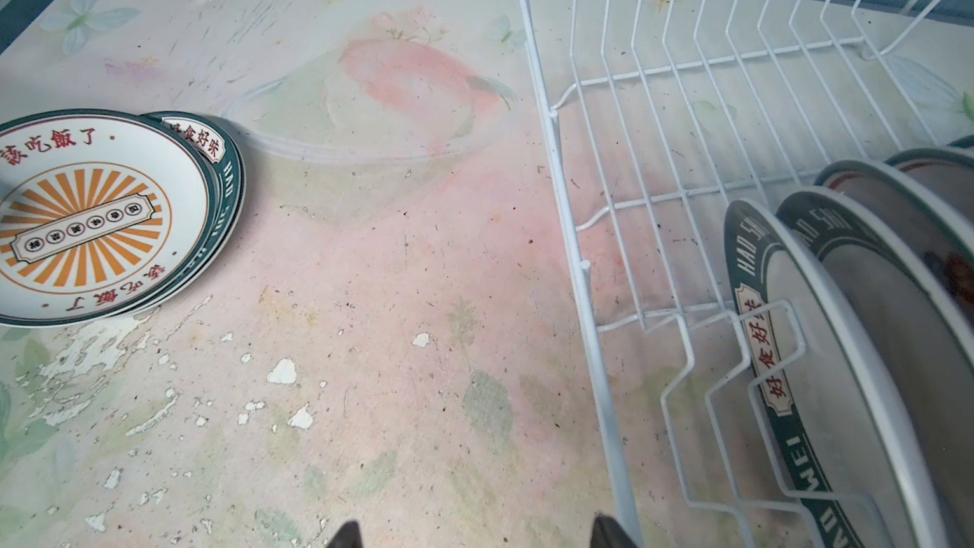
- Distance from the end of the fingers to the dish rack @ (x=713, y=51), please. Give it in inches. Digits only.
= 17.1
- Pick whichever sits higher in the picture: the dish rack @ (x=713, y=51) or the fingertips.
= the dish rack @ (x=713, y=51)
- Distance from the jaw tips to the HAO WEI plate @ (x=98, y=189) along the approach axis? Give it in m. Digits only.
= 0.287
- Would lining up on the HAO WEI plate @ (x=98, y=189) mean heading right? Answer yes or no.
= no
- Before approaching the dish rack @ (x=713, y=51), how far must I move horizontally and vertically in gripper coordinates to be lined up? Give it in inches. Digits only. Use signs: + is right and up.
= [8.5, 3.9]
